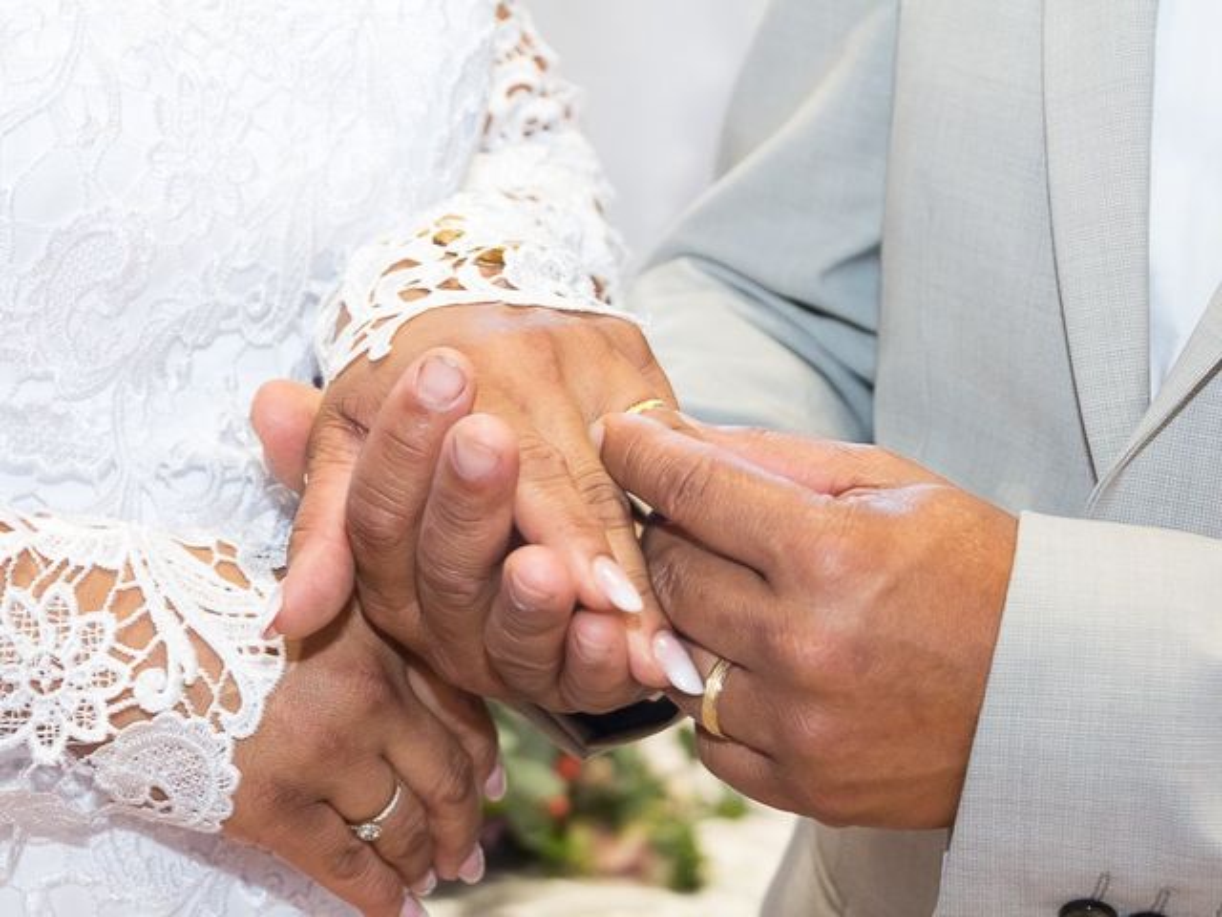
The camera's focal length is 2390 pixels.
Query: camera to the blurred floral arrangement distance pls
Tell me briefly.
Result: Close to 1428mm.
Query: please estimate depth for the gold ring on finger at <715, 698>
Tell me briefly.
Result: Looks like 669mm.
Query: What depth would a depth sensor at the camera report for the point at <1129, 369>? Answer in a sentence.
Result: That's 721mm.
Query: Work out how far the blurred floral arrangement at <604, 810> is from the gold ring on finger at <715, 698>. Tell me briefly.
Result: Looks like 773mm.
